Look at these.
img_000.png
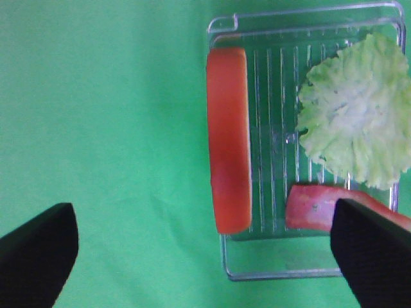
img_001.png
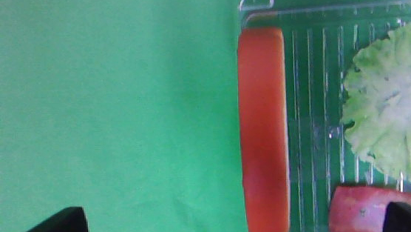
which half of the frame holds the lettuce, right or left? right
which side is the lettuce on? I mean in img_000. right
